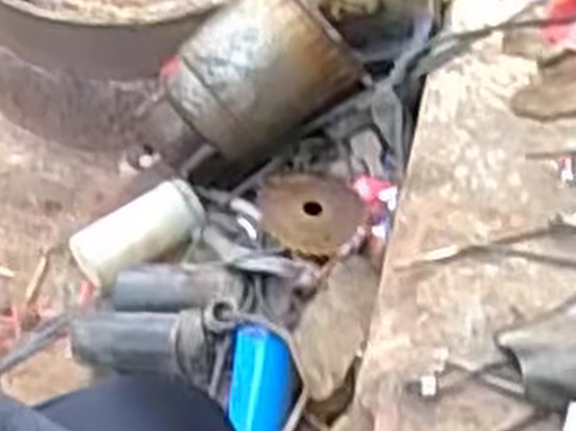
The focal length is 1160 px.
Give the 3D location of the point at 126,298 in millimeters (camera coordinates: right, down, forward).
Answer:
(-150, 77, 1070)

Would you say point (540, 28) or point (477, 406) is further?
point (540, 28)

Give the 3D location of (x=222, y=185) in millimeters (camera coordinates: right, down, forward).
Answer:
(-65, -30, 1145)

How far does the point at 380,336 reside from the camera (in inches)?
35.20

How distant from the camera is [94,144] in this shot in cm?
124.5

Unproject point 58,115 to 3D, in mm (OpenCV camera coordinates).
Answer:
(-248, -109, 1242)

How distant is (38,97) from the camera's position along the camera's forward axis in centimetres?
124.5

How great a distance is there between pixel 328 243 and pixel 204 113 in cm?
16.6

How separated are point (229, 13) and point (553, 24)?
0.298m

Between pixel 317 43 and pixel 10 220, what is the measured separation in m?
0.380

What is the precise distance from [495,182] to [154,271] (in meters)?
0.319

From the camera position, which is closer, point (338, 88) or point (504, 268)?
point (504, 268)

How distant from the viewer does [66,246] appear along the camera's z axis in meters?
1.149

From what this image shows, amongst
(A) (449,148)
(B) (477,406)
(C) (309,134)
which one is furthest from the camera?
(C) (309,134)

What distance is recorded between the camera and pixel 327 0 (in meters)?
1.103

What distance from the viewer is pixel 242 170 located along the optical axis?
44.74 inches

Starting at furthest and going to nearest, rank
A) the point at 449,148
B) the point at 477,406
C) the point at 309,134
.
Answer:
the point at 309,134 → the point at 449,148 → the point at 477,406

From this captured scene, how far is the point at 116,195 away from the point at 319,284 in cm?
28.1

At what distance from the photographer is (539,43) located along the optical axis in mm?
1052

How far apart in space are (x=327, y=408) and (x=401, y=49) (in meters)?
0.350

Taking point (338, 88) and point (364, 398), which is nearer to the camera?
point (364, 398)

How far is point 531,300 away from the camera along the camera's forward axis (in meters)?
0.891

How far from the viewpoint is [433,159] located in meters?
1.003
